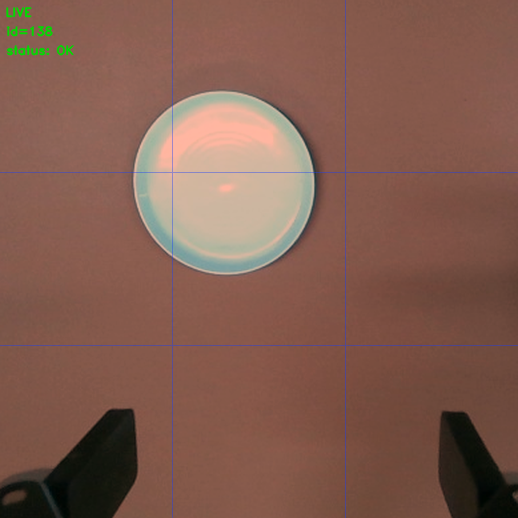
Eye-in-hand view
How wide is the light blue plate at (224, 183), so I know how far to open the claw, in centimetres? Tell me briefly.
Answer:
My estimate is 18.6 cm.
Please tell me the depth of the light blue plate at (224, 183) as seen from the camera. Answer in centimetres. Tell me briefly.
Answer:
Depth: 53.4 cm.
